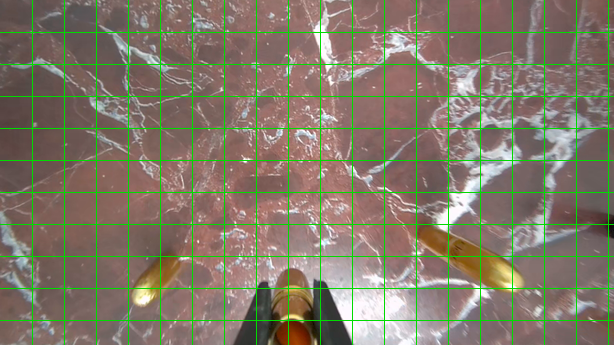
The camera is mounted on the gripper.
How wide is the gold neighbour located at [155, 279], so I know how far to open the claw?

18 millimeters.

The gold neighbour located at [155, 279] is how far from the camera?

157 millimeters.

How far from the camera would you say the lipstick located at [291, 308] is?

77 millimeters.

